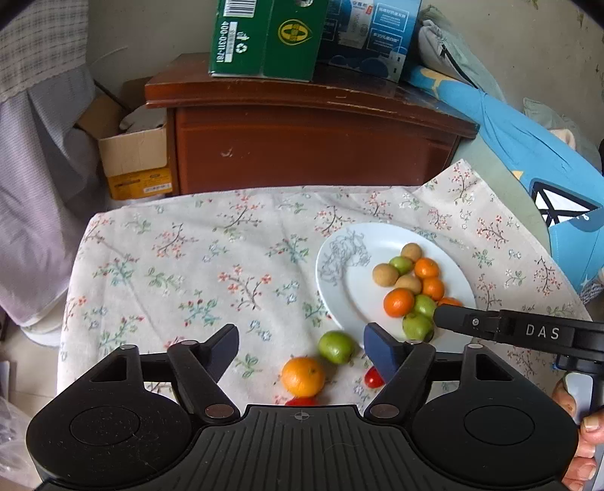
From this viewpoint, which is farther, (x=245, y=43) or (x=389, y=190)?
(x=389, y=190)

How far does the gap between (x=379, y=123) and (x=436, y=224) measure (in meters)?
0.19

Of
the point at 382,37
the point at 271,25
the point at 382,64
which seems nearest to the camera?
the point at 271,25

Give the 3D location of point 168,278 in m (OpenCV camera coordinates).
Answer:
(-0.142, 0.018, 0.275)

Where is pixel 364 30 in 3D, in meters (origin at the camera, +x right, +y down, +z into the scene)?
(0.120, -0.457, 0.409)

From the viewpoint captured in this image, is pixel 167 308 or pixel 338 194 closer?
pixel 167 308

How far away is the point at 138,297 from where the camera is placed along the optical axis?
0.825 feet

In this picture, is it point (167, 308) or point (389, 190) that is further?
point (389, 190)

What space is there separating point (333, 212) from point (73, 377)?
0.36 m

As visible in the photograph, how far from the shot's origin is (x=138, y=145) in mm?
382

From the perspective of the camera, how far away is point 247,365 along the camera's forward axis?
0.23 meters

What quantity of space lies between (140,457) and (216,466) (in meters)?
0.02

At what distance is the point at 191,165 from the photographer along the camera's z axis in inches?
12.76

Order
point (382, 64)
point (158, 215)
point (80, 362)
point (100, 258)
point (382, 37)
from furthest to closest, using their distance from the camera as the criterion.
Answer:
1. point (382, 64)
2. point (382, 37)
3. point (158, 215)
4. point (100, 258)
5. point (80, 362)

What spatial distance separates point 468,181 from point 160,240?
0.47 m

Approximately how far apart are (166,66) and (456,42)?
518mm

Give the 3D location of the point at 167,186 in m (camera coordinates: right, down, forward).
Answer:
(-0.251, -0.139, 0.466)

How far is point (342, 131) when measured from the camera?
0.35 metres

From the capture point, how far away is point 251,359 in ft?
0.77

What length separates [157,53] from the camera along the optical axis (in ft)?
1.56

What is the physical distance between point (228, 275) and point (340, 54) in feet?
1.61

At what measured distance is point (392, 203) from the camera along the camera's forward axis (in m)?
0.44

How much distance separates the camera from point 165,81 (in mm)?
230
